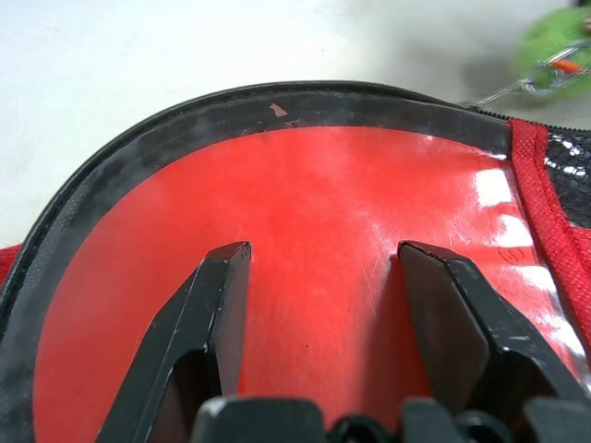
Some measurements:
What is the distance between the camera and the spot at (328, 186)?
[1] 0.053 meters
[2] 0.127 meters
[3] 0.082 meters
[4] 0.195 meters
Answer:
2
Which of these is closer to the viewer: the spot at (68, 199) or the spot at (423, 266)?
[1] the spot at (423, 266)
[2] the spot at (68, 199)
Answer:
1
What's the depth of the spot at (456, 124) in this frame?
[1] 0.132 meters
[2] 0.230 meters
Answer:
1
What distance is there between the spot at (80, 415) and the spot at (328, 186)?
[1] 0.095 meters
[2] 0.148 meters
Answer:
1
